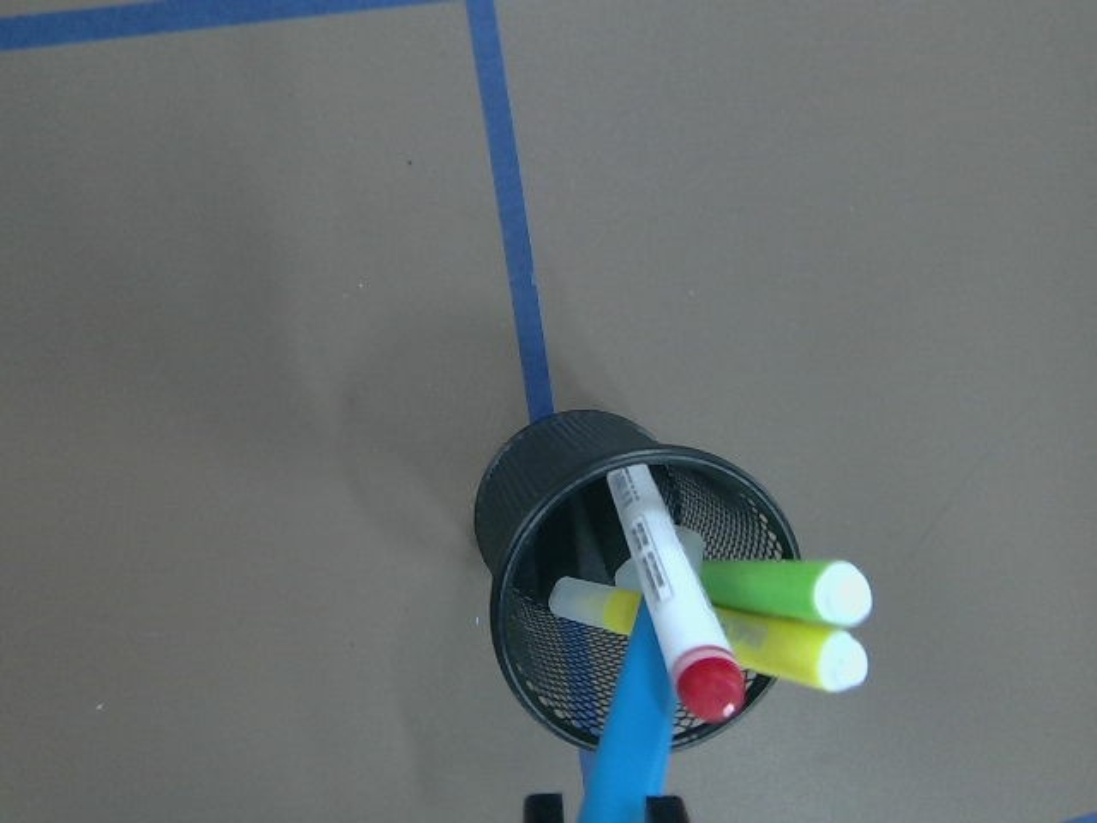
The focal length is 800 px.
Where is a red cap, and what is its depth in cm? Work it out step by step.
Location: (710, 684)
Edges: (689, 710), (735, 664)
Span in the image = sqrt((735 - 689)^2 + (710 - 664)^2) = 65 px
Actual span: about 1.3 cm
Distance from the camera = focal length * actual span / span in the image = 800 * 1.3 / 65 = 16.0 cm
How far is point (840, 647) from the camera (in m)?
0.172
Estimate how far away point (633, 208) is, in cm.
29.8
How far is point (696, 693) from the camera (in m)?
0.163
